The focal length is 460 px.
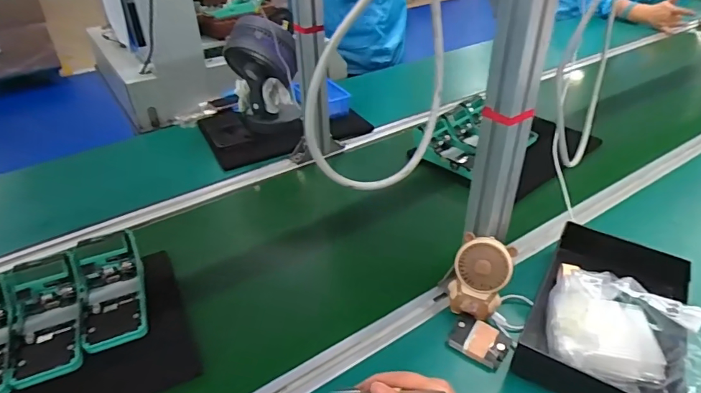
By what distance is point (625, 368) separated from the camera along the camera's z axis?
1.636ft

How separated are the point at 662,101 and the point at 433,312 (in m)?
1.538

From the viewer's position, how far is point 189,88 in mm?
1183

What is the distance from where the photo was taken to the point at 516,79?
0.476m

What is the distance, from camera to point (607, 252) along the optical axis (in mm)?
713

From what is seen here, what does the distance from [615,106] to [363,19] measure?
39.05 inches

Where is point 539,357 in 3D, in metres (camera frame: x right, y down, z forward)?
(0.220, 0.187, 0.529)

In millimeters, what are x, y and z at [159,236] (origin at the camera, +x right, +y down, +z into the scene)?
(-304, 63, 724)

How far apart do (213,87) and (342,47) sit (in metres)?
0.465

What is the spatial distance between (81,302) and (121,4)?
0.861 m

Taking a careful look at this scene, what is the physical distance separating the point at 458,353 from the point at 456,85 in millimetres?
686

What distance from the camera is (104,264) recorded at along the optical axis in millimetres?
668

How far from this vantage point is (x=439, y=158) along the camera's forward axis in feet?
2.907

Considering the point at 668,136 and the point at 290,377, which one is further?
the point at 668,136

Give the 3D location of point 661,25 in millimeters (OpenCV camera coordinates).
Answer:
(1108, -611, 1625)

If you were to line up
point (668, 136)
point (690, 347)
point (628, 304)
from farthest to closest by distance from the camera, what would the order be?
point (668, 136), point (628, 304), point (690, 347)

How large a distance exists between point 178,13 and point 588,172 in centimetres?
148.8

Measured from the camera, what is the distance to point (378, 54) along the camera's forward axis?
5.068 feet

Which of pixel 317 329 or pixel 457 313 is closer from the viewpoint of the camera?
pixel 457 313

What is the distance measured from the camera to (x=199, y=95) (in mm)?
1210

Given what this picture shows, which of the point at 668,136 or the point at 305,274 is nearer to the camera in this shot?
the point at 305,274

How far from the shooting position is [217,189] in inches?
32.85

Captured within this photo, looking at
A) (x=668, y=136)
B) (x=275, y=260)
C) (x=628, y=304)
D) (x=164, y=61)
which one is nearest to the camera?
(x=628, y=304)
